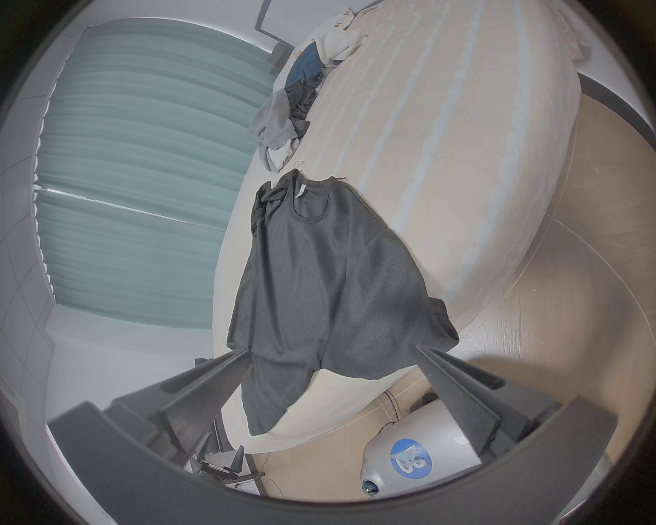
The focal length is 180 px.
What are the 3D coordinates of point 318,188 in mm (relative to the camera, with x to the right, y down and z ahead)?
(-15, -123, 284)

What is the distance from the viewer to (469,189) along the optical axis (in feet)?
0.376

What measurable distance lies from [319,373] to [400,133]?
319mm

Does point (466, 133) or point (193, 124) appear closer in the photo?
point (466, 133)

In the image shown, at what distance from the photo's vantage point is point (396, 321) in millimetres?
137

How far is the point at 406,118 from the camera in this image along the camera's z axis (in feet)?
0.552

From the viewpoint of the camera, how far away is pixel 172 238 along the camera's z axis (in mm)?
1445

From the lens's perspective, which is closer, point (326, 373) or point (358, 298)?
point (358, 298)

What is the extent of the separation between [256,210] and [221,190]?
1357mm

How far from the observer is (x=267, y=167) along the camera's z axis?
1.777 ft

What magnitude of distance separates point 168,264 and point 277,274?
2.056 meters

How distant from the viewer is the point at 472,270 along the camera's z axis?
0.402 ft

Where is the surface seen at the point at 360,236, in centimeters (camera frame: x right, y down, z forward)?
(3.4, -2.8, 18.5)

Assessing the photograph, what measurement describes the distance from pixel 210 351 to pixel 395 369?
287.8 centimetres

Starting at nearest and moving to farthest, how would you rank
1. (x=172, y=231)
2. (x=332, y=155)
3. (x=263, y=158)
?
1. (x=332, y=155)
2. (x=263, y=158)
3. (x=172, y=231)

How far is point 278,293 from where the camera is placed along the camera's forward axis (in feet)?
1.093

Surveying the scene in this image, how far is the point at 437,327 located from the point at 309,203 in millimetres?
270

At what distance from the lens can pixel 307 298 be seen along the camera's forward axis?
25.6cm

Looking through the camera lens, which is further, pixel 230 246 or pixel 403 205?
pixel 230 246

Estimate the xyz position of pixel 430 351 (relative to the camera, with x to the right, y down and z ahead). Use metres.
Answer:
(0.052, 0.046, 0.077)

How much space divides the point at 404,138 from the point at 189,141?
5.820 feet

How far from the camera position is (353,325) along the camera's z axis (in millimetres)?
173

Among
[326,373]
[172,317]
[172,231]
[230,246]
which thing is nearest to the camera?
[326,373]
